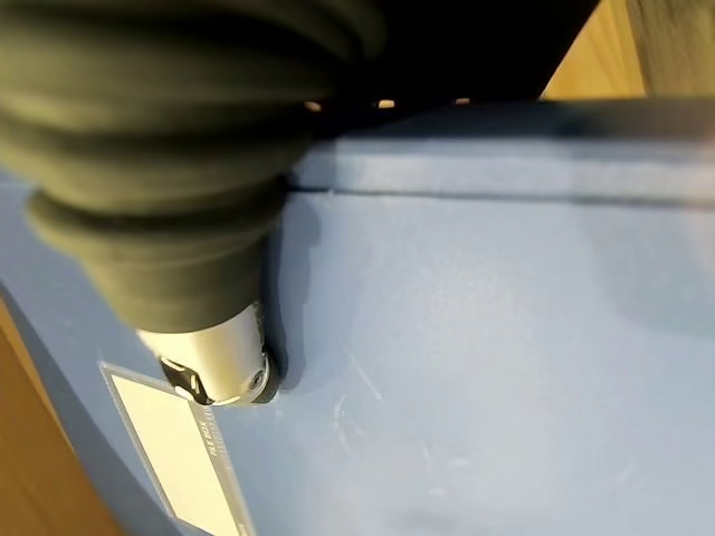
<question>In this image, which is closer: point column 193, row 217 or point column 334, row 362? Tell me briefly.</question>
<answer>It looks like point column 193, row 217 is nearer.</answer>
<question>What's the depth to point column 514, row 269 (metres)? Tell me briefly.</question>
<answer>Looks like 0.065 metres.</answer>
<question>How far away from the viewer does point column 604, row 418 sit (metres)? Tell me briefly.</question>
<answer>It's roughly 0.070 metres from the lens.</answer>
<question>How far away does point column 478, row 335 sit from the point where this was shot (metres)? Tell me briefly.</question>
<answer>Looks like 0.073 metres.</answer>
